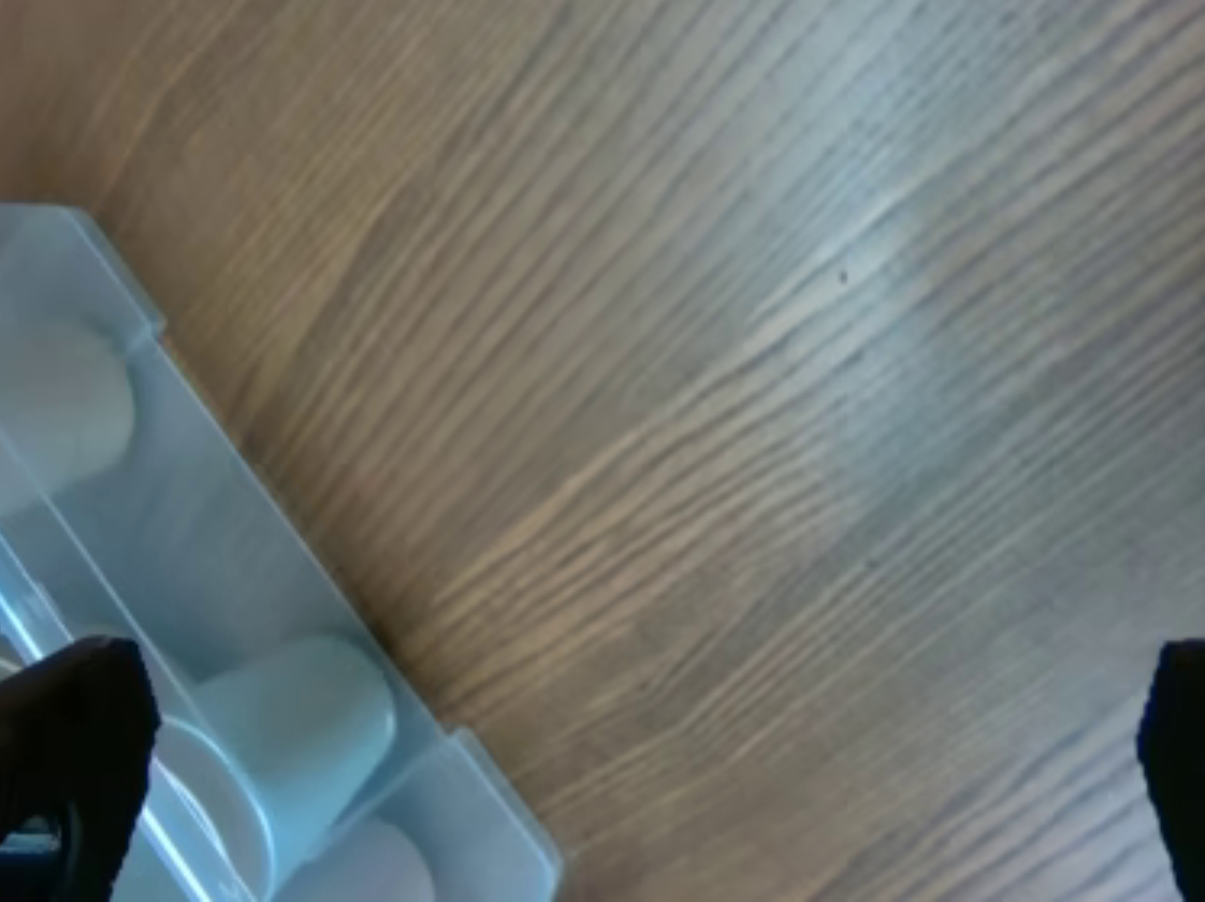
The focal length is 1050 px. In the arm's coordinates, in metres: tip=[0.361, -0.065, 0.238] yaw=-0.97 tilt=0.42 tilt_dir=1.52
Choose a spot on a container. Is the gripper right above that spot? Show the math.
Container: at (120, 536)
Going straight down, the gripper lands at: (903, 299)
Gap right in the image ≈ -0.251 m
Gap up in the image ≈ -0.087 m
Image right, in the arm's axes = (cos(yaw), sin(yaw)) = (cos(-0.97), sin(-0.97)) = (0.565, -0.825)
Image up, in the arm's axes = (-sin(yaw), cos(yaw)) = (0.825, 0.565)
Move = gap right × image right + gap up × image up = -0.251 × (0.565, -0.825) + (-0.087) × (0.825, 0.565) = (-0.214, 0.158) m
Target = tip + move = (0.361, -0.065) + (-0.214, 0.158) = (0.147, 0.093) m
Length of the move = √((-0.214)² + 0.158²) = 0.266 m
Lined up (within 0.02 m)? 0.266 ≥ 0.02, so no
